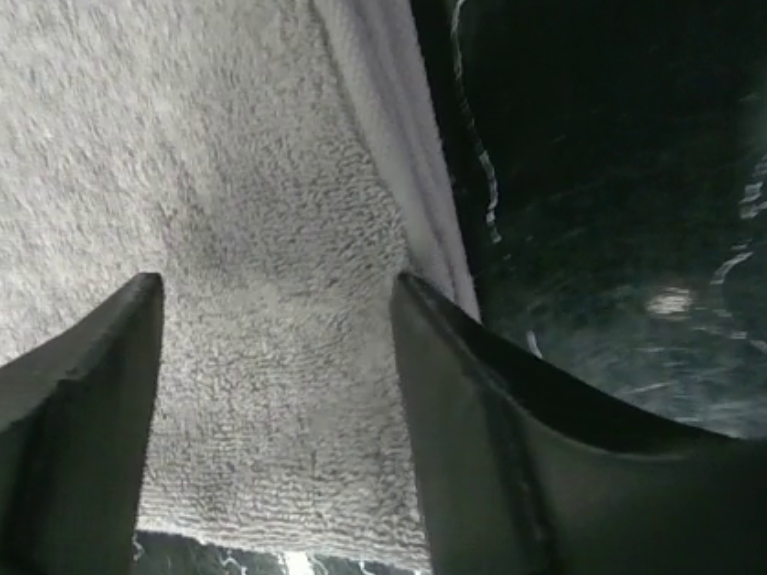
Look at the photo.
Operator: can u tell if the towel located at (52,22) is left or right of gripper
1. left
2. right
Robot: 1. left
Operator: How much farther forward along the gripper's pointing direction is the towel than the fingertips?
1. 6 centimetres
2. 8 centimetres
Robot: 1. 6 centimetres
